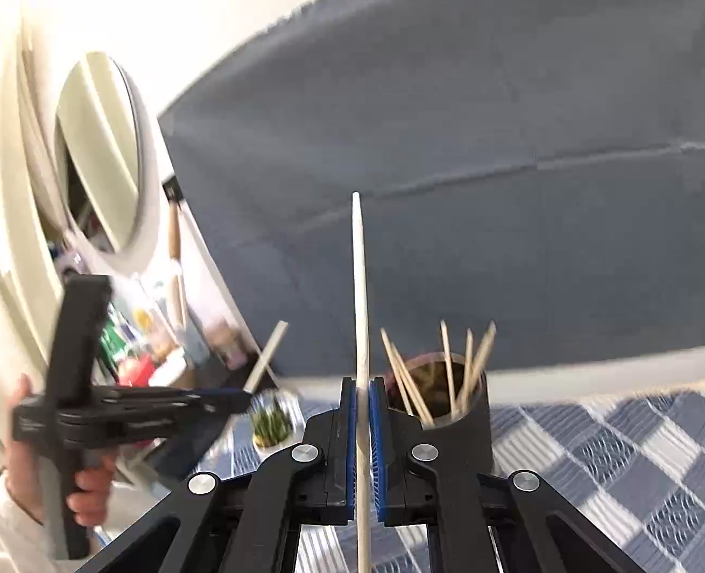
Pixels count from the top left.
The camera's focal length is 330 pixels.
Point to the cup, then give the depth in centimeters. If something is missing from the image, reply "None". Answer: (464,427), 26 cm
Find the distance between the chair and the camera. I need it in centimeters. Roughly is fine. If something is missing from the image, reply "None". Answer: None
